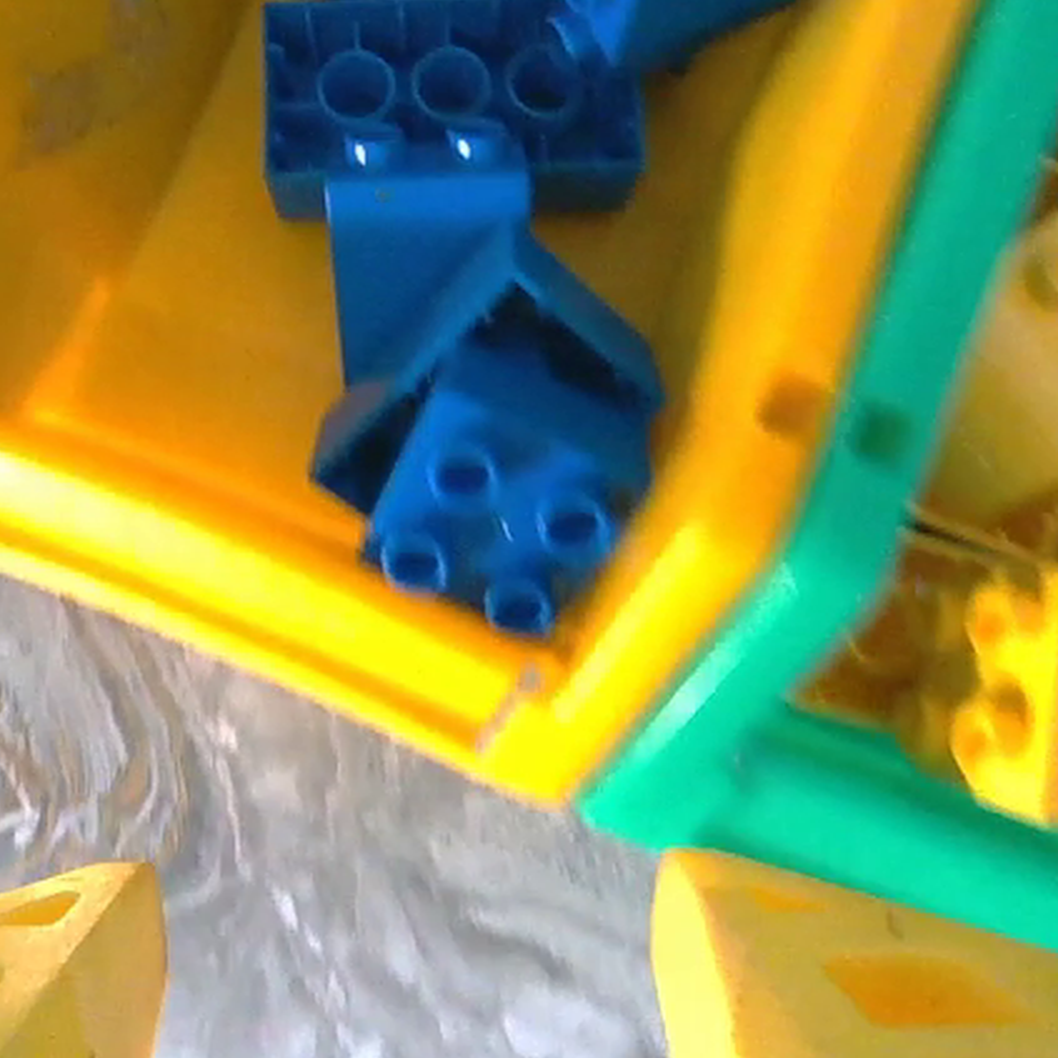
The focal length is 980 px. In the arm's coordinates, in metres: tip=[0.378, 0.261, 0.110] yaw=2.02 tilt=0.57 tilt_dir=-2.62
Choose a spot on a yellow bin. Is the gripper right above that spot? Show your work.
Yellow bin: at (71, 496)
Going straight down, the gripper lands at: (429, 784)
Error right in the image: about -0.050 m
Error up in the image: about 0.048 m
Image right, in the arm's axes = (cos(yaw), sin(yaw)) = (cos(2.02), sin(2.02)) = (-0.434, 0.901)
Image up, in the arm's axes = (-sin(yaw), cos(yaw)) = (-0.901, -0.434)
Move = error right * image right + error up * image up = -0.050 * (-0.434, 0.901) + 0.048 * (-0.901, -0.434) = (-0.022, -0.066) m
Goal = tip + move = (0.378, 0.261) + (-0.022, -0.066) = (0.356, 0.195) m
Length of the move = sqrt((-0.022)^2 + (-0.066)^2) = 0.070 m
Lined up (within 0.02 m)? 0.070 >= 0.02, so no
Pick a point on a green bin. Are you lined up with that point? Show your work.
Green bin: at (896, 408)
Going straight down, the gripper lands at: (429, 784)
Error right in the image: about 0.053 m
Error up in the image: about 0.049 m
Image right, in the arm's axes = (cos(yaw), sin(yaw)) = (cos(2.02), sin(2.02)) = (-0.434, 0.901)
Image up, in the arm's axes = (-sin(yaw), cos(yaw)) = (-0.901, -0.434)
Move = error right * image right + error up * image up = 0.053 * (-0.434, 0.901) + 0.049 * (-0.901, -0.434) = (-0.067, 0.026) m
Goal = tip + move = (0.378, 0.261) + (-0.067, 0.026) = (0.311, 0.287) m
Length of the move = sqrt((-0.067)^2 + 0.026^2) = 0.072 m
Lined up (within 0.02 m)? 0.072 >= 0.02, so no
